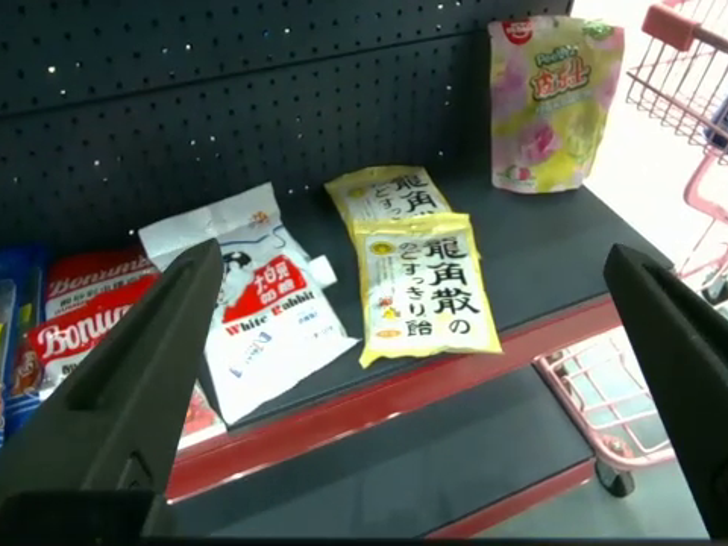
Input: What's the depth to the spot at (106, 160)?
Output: The spot at (106, 160) sits about 51.8 centimetres away.
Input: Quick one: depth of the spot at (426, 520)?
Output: Its depth is about 73.4 centimetres.
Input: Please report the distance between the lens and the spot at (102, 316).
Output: I'd estimate 44.6 centimetres.
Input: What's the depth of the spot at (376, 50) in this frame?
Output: Around 54.8 centimetres.
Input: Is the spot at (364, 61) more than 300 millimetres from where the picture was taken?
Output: yes
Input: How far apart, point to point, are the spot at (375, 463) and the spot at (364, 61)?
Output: 58.7 centimetres or so.
